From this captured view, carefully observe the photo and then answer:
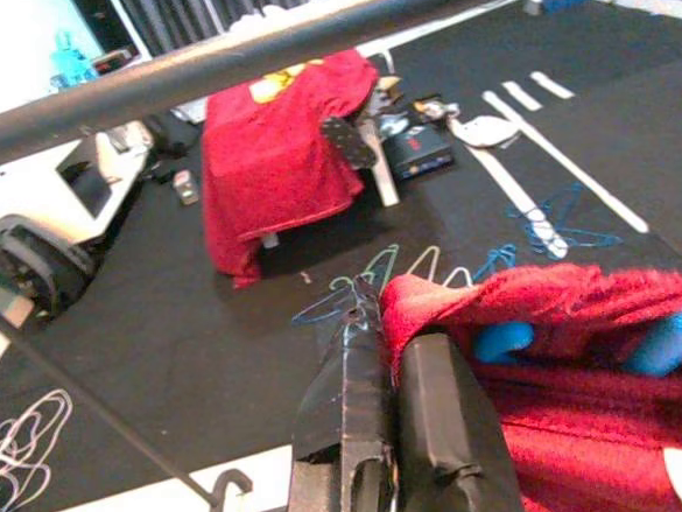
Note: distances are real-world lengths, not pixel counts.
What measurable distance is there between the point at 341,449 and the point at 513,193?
58.78 inches

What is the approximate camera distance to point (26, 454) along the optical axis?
1.28 meters

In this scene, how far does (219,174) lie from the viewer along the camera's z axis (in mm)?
1316

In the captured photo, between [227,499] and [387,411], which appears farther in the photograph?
[227,499]

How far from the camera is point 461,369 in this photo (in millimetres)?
73

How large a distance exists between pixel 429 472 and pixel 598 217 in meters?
1.38

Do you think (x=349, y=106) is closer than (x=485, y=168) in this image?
Yes

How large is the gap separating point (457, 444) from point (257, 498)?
105.9 centimetres

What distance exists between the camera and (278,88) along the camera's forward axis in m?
1.40

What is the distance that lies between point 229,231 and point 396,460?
140.8 centimetres

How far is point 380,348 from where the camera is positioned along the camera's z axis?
81 millimetres

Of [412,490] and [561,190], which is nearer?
[412,490]

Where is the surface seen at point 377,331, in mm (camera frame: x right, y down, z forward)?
(6, 13, 84)

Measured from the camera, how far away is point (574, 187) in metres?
1.38

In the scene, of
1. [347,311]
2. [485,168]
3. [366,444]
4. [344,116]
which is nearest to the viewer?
[366,444]

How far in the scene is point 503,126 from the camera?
174.1 cm

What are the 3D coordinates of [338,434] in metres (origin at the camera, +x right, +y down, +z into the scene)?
(0.000, 0.024, 0.064)

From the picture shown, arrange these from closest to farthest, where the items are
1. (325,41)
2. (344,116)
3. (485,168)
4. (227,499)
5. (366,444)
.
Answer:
(366,444), (325,41), (227,499), (344,116), (485,168)

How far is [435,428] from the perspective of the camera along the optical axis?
0.06 meters

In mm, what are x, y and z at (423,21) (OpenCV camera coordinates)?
(34, -97, 200)

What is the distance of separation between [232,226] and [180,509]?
709 millimetres

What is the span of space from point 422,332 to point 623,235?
4.275ft

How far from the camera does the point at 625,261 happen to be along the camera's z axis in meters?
1.14
